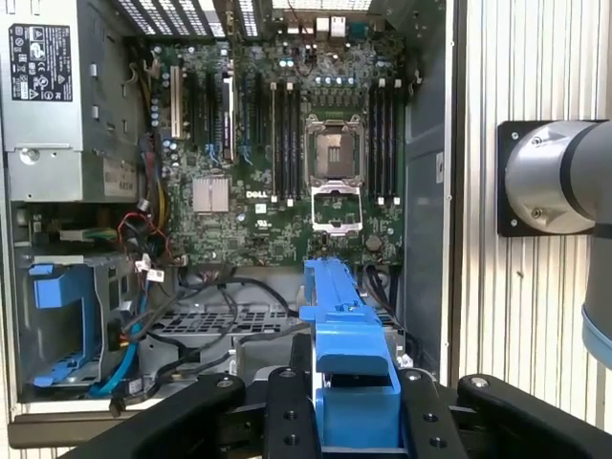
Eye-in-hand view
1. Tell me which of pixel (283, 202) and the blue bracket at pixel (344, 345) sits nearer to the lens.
The blue bracket at pixel (344, 345)
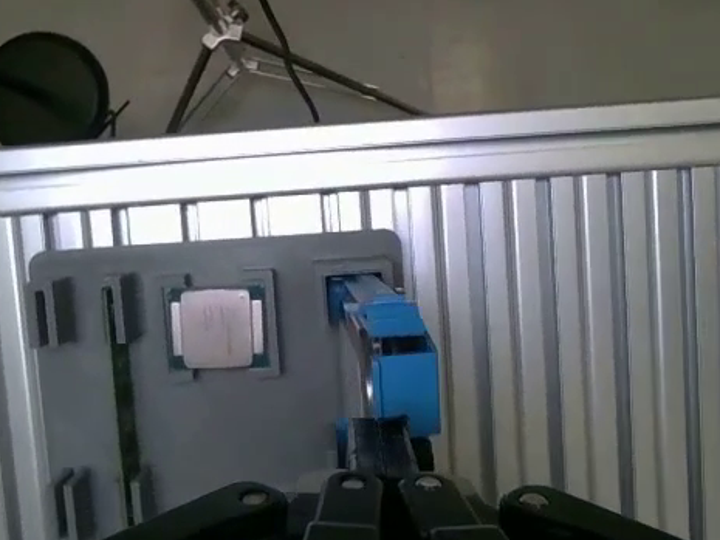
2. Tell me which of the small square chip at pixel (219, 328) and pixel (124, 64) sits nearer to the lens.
The small square chip at pixel (219, 328)
